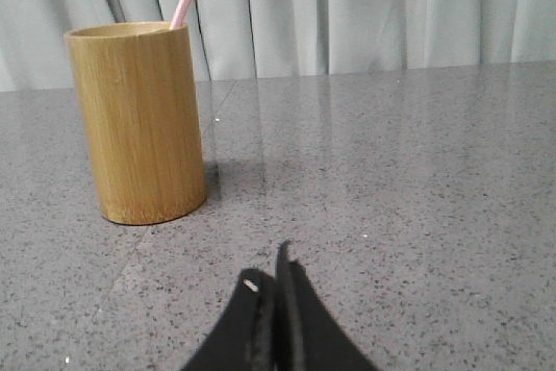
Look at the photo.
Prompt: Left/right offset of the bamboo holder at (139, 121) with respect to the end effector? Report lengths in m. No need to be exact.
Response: With respect to the gripper tips, the lateral displacement of the bamboo holder at (139, 121) is 0.09 m left.

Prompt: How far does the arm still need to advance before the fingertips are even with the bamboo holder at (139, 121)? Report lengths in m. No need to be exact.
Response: Looking down the gripper's axis, the fingertips are behind the bamboo holder at (139, 121) by 0.22 m.

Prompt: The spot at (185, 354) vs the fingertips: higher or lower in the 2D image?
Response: In the 2D image, the spot at (185, 354) appears lower than the fingertips.

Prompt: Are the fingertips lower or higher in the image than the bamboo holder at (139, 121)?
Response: The fingertips are lower in the image.

